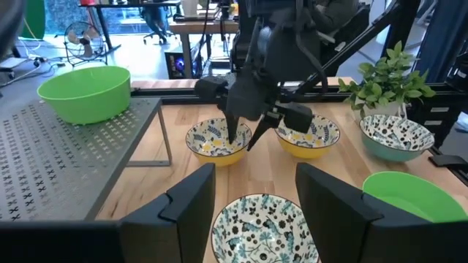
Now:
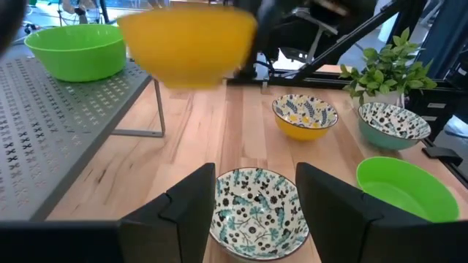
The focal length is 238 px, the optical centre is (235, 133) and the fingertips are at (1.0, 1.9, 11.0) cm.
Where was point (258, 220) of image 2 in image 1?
[268, 246]
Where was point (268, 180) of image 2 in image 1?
[275, 205]
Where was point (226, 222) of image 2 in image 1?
[237, 250]
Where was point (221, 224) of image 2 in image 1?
[232, 253]
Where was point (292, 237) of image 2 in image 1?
[303, 262]
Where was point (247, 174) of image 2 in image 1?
[254, 201]
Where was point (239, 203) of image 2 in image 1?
[248, 230]
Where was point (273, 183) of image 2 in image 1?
[280, 208]
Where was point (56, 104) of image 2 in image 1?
[68, 148]
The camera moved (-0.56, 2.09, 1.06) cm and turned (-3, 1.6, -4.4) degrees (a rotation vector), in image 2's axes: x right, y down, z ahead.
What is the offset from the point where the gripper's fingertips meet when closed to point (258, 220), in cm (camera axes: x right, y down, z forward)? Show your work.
Match in image 1: (268, 246)
Lens distortion: small
Without the rotation = (268, 246) rotated by (3, -1.6, 4.4) degrees = (253, 233)
Shift in y = 233 - 220 = 13 px
Pixels from centre = 233 - 133 = 100 px
Depth = (focal length · move down - pixels from centre · move ahead) / shift = (238 · 2.09 - 100 · 1.06) / 13 = (497.42 - 106) / 13 = 391.42 / 13 = 30.1 cm
Right of the camera = (x - centre x) · depth / focal length = (258 - 235) · 30.1 / 238 = 2.9 cm
Down from the camera = (y - centre y) · depth / focal length = (220 - 133) · 30.1 / 238 = 11.0 cm
From the fingertips = (right, down, depth) - fingertips = (2.9, 11.0, 30.1) - (1.0, 1.9, 11.0) = (1.9, 9.1, 19.1) cm
Would the fingertips close on that exact spot? no
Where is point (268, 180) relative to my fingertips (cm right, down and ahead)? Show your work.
Match in image 1: (275, 205)
Lens distortion: small
Without the rotation = (275, 205) rotated by (3, -1.6, 4.4) degrees = (263, 194)
Shift in y = 194 - 180 = 14 px
Pixels from centre = 194 - 133 = 61 px
Depth = (focal length · move down - pixels from centre · move ahead) / shift = (238 · 2.09 - 61 · 1.06) / 14 = (497.42 - 64.66) / 14 = 432.76 / 14 = 30.9 cm
Right of the camera = (x - centre x) · depth / focal length = (268 - 235) · 30.9 / 238 = 4.3 cm
Down from the camera = (y - centre y) · depth / focal length = (180 - 133) · 30.9 / 238 = 6.1 cm
From the fingertips = (right, down, depth) - fingertips = (4.3, 6.1, 30.9) - (1.0, 1.9, 11.0) = (3.3, 4.2, 19.9) cm
Would the fingertips close on that exact spot? no
